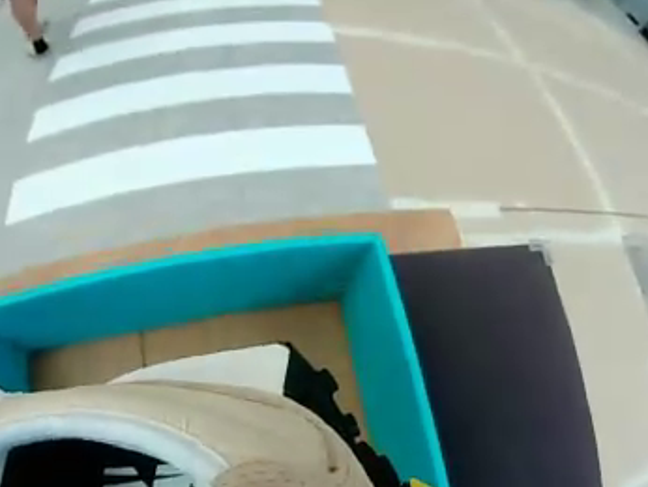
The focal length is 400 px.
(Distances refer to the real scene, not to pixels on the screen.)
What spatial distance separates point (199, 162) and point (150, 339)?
3.741ft

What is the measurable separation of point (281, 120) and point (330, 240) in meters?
1.36

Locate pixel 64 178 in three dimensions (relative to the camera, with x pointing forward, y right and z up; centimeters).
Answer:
(128.6, -100.2, 31.1)

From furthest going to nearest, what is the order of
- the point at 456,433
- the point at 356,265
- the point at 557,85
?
the point at 557,85, the point at 456,433, the point at 356,265

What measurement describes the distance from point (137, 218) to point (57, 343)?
3.312ft

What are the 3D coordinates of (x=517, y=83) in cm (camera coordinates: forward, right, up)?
(209.0, 111.9, 105.3)

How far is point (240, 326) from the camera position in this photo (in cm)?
38.6

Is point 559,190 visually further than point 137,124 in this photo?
Yes

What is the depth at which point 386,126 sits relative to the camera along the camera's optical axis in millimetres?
1653

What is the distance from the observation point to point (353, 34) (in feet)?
6.41

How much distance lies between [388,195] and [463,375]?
112.0 cm

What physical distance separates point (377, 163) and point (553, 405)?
1237mm

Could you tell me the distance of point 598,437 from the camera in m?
1.17

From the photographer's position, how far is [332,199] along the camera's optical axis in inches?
55.35

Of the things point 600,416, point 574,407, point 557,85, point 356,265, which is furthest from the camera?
point 557,85

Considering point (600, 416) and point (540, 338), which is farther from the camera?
point (600, 416)

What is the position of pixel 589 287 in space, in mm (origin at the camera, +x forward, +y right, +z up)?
(1497, 1192, -143)

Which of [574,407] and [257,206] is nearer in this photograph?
[574,407]

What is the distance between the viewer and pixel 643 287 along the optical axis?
63.83 inches

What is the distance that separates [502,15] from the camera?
2571mm

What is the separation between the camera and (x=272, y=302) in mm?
382

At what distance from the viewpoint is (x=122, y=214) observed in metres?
1.25

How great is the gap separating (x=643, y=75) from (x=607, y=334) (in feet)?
11.98
